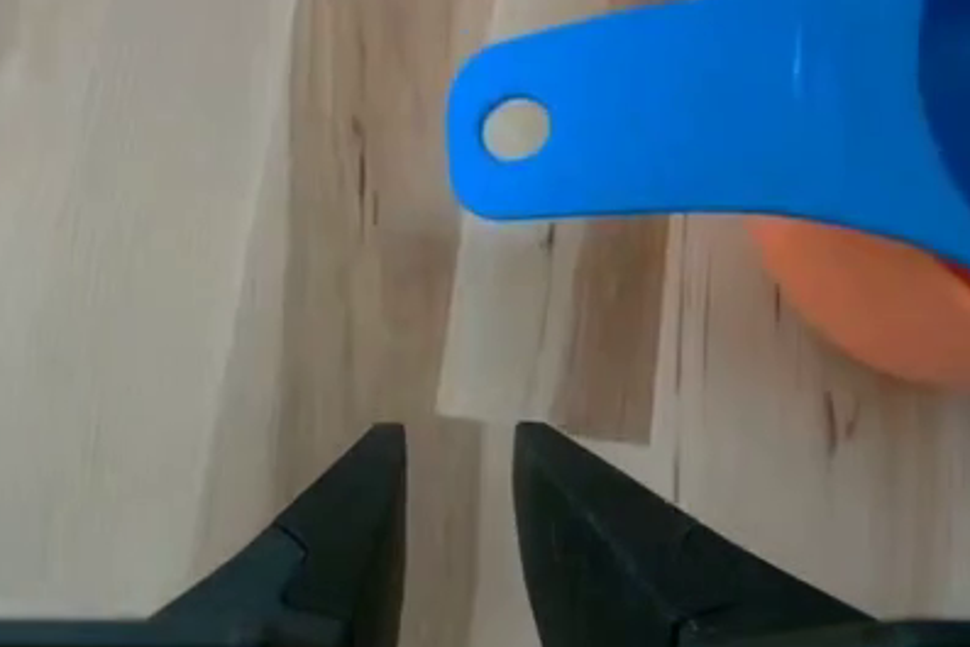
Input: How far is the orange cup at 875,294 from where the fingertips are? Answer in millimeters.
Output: 79 millimeters
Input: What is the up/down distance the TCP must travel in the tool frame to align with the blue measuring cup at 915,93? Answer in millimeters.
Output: up by 48 millimeters
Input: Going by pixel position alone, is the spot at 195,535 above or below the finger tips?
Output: below
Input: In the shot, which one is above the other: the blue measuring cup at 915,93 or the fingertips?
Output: the blue measuring cup at 915,93
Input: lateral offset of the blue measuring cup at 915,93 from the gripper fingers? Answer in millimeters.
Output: right by 62 millimeters
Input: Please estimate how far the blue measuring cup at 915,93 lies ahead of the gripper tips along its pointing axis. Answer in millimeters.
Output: 17 millimeters
